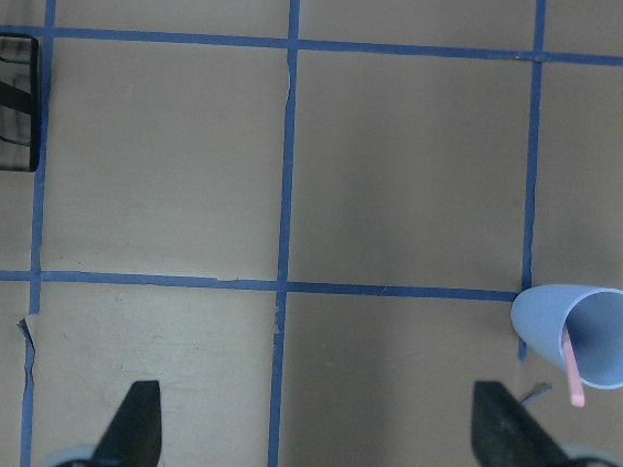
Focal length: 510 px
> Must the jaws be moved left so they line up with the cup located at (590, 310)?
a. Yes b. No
b.
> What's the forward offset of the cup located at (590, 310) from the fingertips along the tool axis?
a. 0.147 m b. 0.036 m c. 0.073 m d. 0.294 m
d.
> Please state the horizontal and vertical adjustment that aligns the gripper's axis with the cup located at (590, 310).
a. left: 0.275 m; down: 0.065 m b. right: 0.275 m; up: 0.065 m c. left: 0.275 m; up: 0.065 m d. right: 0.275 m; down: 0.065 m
d.
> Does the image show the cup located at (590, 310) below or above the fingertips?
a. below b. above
b.
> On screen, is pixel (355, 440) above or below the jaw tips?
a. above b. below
b.
